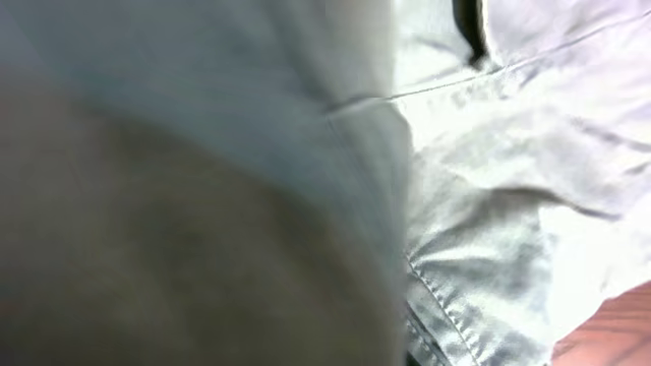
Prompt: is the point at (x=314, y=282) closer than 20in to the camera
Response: Yes.

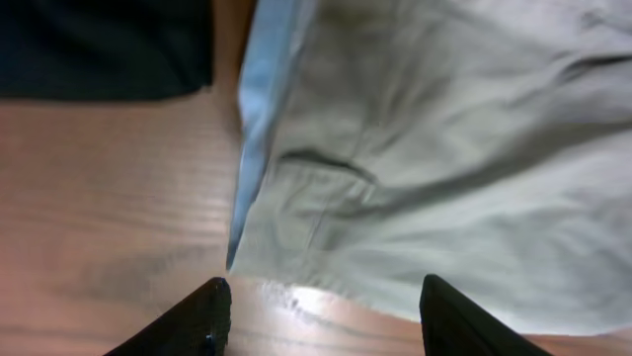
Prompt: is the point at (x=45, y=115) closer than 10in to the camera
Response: Yes.

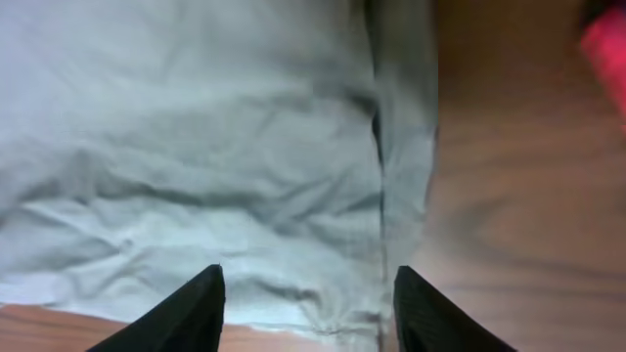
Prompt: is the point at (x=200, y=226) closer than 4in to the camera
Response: No.

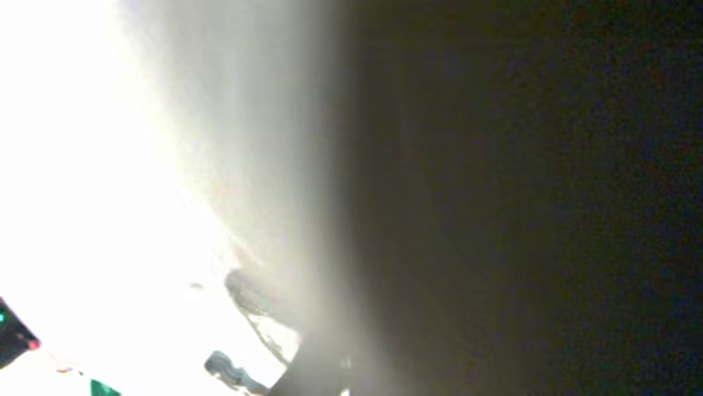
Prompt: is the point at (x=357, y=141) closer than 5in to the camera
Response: Yes.

